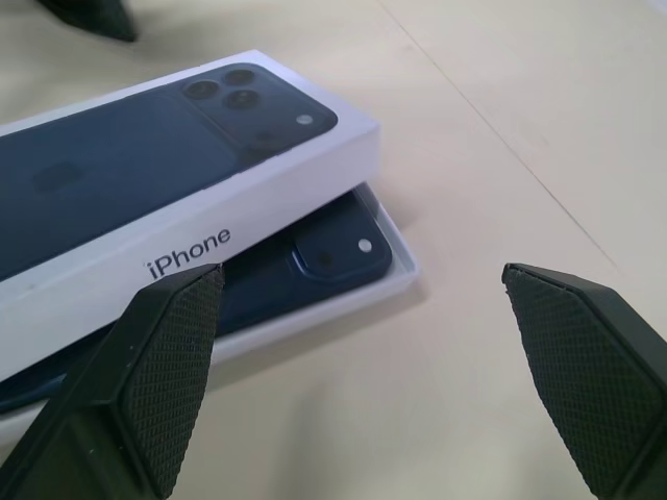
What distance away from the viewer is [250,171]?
145 mm

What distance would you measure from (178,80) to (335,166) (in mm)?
89

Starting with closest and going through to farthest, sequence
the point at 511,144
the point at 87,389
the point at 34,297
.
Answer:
the point at 87,389 → the point at 34,297 → the point at 511,144

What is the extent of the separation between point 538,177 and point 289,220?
0.540 ft

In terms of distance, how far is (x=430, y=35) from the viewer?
315 mm

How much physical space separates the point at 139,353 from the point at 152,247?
0.071 m

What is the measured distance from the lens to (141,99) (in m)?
0.177

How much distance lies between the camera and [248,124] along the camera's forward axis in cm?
16.1

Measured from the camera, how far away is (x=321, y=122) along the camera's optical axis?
165 mm

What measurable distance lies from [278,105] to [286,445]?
0.132 m

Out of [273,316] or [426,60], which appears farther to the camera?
[426,60]

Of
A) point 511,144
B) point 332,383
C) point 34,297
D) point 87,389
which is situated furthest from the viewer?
point 511,144

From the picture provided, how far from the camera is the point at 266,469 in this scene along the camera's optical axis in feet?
0.426

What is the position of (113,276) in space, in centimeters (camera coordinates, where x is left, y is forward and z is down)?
(6.3, 12.1, 0.8)

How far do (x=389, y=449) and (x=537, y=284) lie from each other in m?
0.086

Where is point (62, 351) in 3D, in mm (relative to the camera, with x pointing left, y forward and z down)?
(76, 116, 29)

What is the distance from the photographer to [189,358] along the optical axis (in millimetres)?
77

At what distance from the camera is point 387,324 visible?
168 mm

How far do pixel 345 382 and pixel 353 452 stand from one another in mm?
24

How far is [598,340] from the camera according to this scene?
2.64 inches

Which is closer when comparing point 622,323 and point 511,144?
point 622,323

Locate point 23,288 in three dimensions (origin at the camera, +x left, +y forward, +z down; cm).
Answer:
(8.2, 11.0, 1.0)

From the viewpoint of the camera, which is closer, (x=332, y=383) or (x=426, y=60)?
(x=332, y=383)
